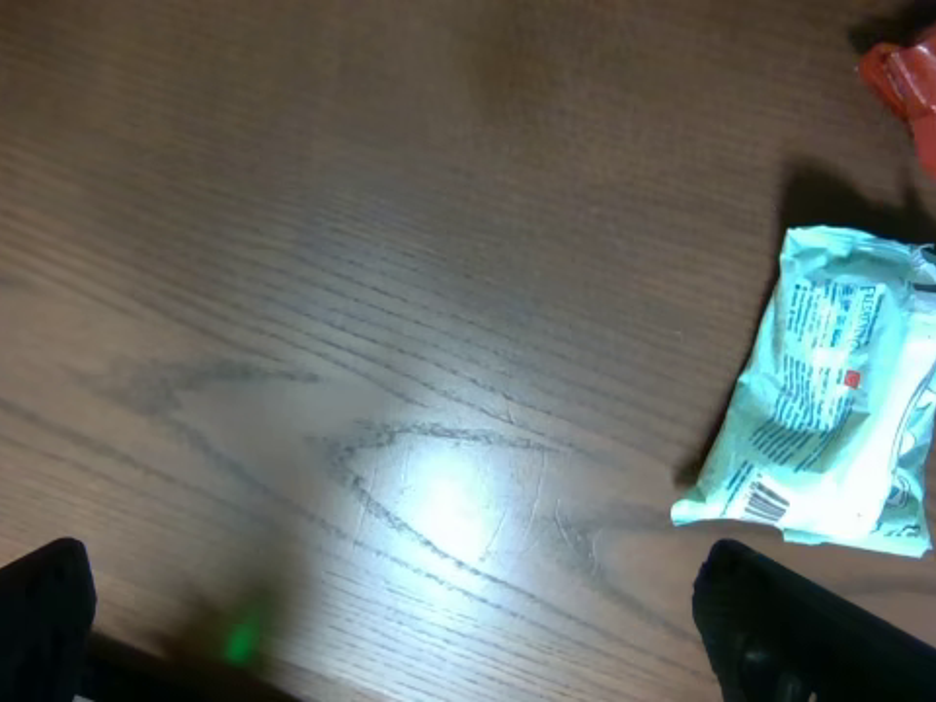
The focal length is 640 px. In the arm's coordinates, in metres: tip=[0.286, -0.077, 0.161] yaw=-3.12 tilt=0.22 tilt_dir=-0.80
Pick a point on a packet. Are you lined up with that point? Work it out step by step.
Packet: at (880, 312)
Spot straight below the gripper: (451, 312)
Gap right in the picture ≈ 0.134 m
Gap up in the picture ≈ 0.017 m
Picture right, in the arm's axes = (cos(yaw), sin(yaw)) = (cos(-3.12), sin(-3.12)) = (-1.000, -0.022)
Picture up, in the arm's axes = (-sin(yaw), cos(yaw)) = (0.022, -1.000)
Move = gap right × picture right + gap up × picture up = 0.134 × (-1.000, -0.022) + 0.017 × (0.022, -1.000) = (-0.134, -0.020) m
New position = tip + move = (0.286, -0.077) + (-0.134, -0.020) = (0.152, -0.097) m
Distance to move = √((-0.134)² + (-0.020)²) = 0.135 m
Lined up (within 0.02 m)? 0.135 ≥ 0.02, so no
